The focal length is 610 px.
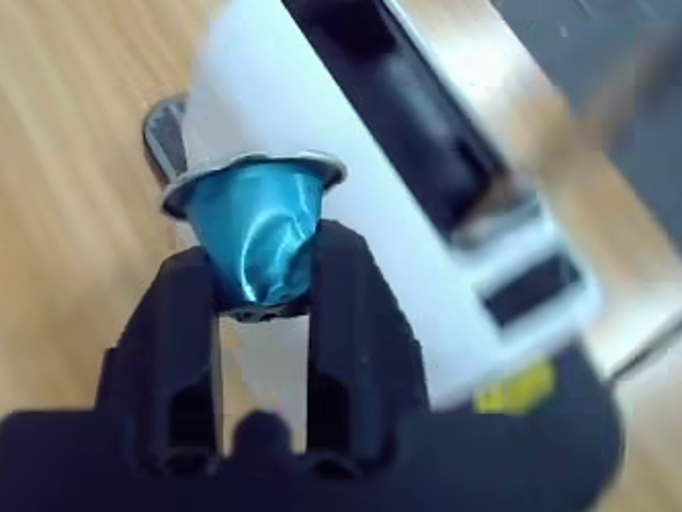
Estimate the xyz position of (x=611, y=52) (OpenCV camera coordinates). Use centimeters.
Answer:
(80.2, -61.0, 197.0)

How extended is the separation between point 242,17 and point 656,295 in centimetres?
46.4

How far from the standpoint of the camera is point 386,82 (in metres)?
0.26

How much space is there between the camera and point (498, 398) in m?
0.28

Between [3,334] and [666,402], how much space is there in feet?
1.68

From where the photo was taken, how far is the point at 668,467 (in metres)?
0.51

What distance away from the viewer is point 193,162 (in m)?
0.34

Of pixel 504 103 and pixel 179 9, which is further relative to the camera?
pixel 504 103

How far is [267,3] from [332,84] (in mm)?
48

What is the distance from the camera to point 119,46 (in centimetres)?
47.5

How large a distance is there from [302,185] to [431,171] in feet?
0.43

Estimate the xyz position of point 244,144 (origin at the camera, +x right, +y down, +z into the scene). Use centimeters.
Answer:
(-4.4, -5.1, 27.5)

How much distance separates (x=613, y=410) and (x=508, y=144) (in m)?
0.33

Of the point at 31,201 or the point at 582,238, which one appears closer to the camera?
the point at 31,201

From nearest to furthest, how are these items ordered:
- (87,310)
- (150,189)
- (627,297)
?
(87,310), (150,189), (627,297)

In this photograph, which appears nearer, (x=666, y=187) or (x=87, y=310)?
(x=87, y=310)

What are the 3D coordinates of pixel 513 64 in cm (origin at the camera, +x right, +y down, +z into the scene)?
(16.4, -18.5, 62.4)

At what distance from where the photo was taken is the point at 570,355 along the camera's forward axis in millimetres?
302

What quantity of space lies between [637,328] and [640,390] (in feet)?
0.18

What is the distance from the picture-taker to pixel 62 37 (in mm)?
460

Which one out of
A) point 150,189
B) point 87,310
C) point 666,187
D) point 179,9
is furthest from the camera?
point 666,187

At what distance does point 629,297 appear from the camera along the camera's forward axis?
56.1cm

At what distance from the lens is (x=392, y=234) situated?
24.2cm
